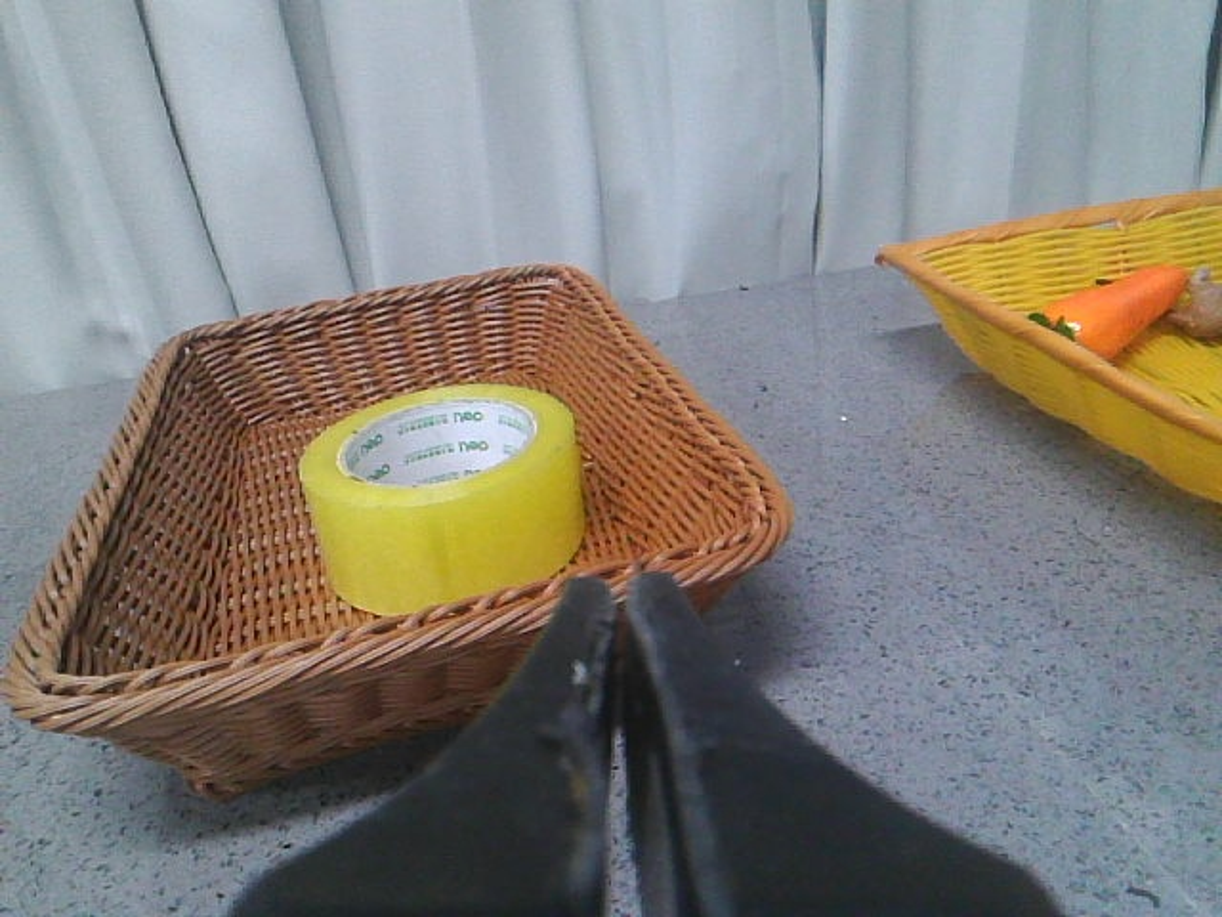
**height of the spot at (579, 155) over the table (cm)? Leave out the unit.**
11.1

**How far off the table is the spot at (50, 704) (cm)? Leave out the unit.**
6.8

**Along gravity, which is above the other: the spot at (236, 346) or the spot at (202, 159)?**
spot at (202, 159)

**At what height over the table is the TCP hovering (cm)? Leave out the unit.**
15.1

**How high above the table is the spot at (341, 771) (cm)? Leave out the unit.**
0.0

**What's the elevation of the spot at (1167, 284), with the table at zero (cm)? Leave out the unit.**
3.9

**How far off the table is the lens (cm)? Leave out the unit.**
23.1

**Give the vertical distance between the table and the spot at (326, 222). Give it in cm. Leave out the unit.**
9.1

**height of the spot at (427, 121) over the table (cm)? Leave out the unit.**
14.6

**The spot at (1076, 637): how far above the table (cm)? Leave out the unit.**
0.0

